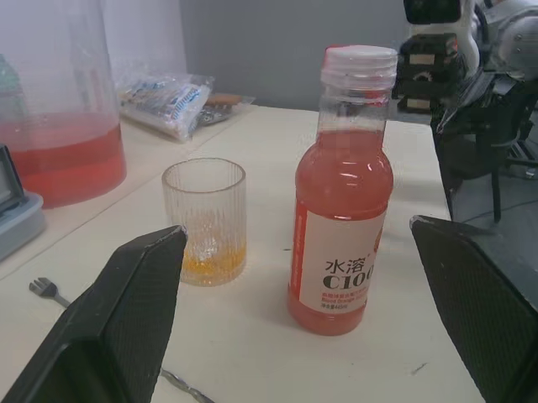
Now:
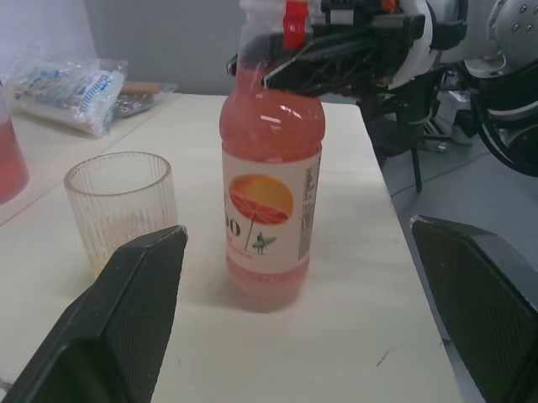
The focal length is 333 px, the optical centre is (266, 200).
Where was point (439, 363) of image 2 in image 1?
hidden
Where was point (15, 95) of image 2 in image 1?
[121, 102]
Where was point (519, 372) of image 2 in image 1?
on the gripper
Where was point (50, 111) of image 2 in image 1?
[147, 117]
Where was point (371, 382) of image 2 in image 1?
[405, 388]
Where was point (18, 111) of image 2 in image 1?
[121, 115]
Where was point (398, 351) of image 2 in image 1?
[436, 365]
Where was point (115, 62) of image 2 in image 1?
[204, 78]
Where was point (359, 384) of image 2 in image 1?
[393, 387]
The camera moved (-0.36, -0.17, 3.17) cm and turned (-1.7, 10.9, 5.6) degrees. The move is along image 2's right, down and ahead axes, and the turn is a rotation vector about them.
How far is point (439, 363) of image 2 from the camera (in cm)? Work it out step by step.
Same point in image 1: hidden, so can't triangulate
Depth by eye ≈ 20.4 cm
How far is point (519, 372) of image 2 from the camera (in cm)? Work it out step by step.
Same point in image 1: it moves with the camera, so can't triangulate
Depth by eye ≈ 5.9 cm
